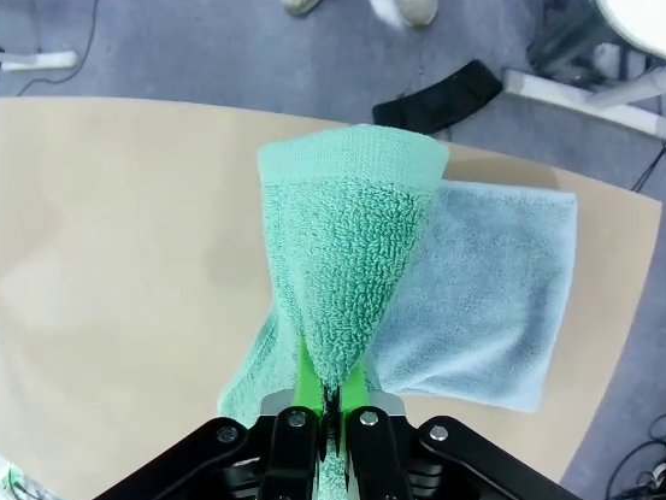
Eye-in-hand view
- Which is closer: the spot at column 594, row 337, the green towel at column 343, row 272?
= green towel at column 343, row 272
- Camera distance of the blue-grey towel at column 488, row 290 in cm? Leave out the unit.
= 30.5
- Camera distance of the spot at column 591, row 293 in cm? Leave out the unit.
= 30.5
- Let me know how far beyond the spot at column 646, row 45 the spot at column 133, row 343 sits along the viewing direction. (Unit: cm) Leave out the unit.
= 14.4
